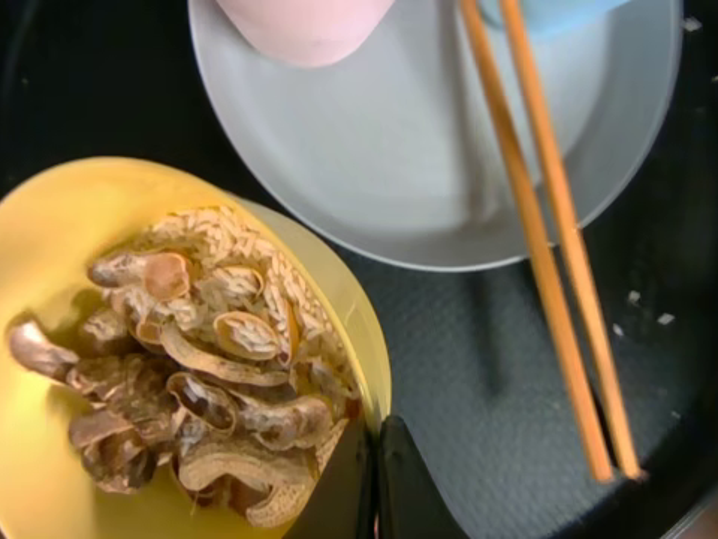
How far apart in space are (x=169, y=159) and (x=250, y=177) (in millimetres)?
31

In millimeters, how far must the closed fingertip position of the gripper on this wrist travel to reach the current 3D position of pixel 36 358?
95

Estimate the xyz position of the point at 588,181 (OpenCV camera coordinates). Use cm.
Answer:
(9.6, -3.7, 19.8)

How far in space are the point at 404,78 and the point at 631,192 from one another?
0.115 meters

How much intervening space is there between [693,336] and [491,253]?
0.393 ft

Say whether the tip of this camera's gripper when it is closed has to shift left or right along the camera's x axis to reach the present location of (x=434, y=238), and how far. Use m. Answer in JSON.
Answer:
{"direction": "right", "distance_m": 0.028}

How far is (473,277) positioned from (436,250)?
1.08 inches

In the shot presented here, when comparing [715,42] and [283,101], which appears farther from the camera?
[715,42]

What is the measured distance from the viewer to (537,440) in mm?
219

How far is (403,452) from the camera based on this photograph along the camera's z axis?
76mm

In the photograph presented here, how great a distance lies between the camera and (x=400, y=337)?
0.677 feet

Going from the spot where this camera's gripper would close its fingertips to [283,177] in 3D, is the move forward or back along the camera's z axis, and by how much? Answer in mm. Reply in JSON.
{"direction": "forward", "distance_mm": 88}

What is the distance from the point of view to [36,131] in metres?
0.181

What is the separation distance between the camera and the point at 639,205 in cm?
21.6

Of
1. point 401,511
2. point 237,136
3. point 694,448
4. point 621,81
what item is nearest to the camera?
point 401,511

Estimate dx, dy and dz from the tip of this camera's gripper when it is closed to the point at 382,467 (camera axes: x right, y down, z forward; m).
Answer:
(0.000, -0.003, -0.020)

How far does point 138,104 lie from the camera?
186 millimetres

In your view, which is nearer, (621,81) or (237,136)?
(237,136)

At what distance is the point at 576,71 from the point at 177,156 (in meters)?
0.169

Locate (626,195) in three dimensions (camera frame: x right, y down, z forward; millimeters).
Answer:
(122, -34, 215)

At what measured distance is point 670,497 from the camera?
0.714ft

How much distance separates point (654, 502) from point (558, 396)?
2.74 inches

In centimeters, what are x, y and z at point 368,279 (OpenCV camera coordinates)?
(0.4, 0.4, 20.3)

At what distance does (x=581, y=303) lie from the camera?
0.618ft

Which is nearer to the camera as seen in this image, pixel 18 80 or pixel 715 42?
pixel 18 80

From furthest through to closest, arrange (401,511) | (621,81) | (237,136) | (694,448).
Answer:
(694,448) > (621,81) > (237,136) > (401,511)

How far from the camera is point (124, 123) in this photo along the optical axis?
18.5cm
